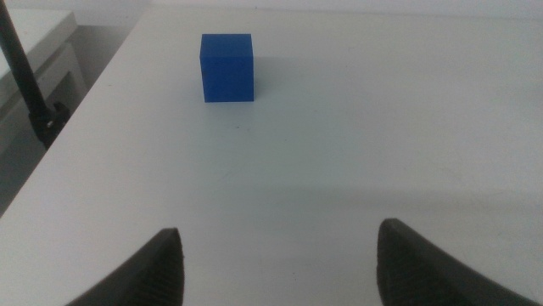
<question>Coming at the blue cube at <226, 48> from the side opposite the gripper: is that from the left or right in the image?</question>
<answer>left</answer>
<question>If the arm on the image's left takes whichever of the two is further left, which does it take, the dark pole at <47, 120> or the blue cube at <226, 48>?</question>
<answer>the dark pole</answer>
<question>To remove the dark pole at <47, 120> from the shot by discarding one half, left or right, which half goes?</question>
<answer>left</answer>
